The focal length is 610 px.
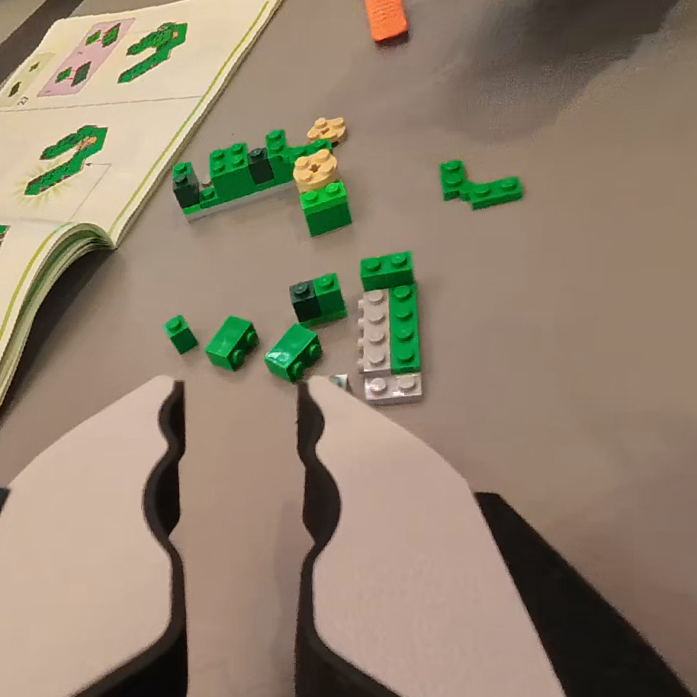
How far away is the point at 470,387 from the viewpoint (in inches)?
7.24

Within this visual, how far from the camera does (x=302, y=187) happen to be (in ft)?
0.765

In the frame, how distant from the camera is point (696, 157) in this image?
0.736 ft

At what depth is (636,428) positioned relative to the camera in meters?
0.168

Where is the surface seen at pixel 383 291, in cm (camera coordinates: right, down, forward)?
(0.8, -1.6, 20.5)

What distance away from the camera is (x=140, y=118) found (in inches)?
12.55

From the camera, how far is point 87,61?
380mm

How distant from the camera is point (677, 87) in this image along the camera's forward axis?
24.8 cm

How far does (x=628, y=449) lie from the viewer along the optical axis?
16.5 cm

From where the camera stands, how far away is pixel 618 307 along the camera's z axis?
192 mm
